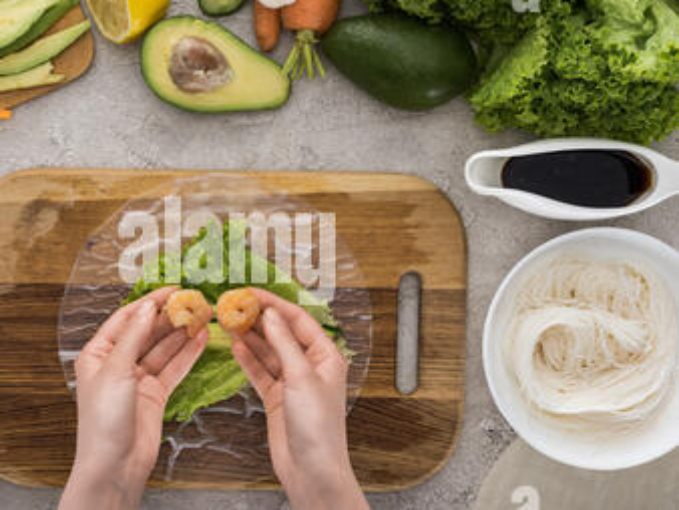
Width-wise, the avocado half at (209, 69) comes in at 6.3 centimeters.
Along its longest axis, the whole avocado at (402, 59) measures 11.0 centimeters.
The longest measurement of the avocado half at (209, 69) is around 10.9 centimeters.
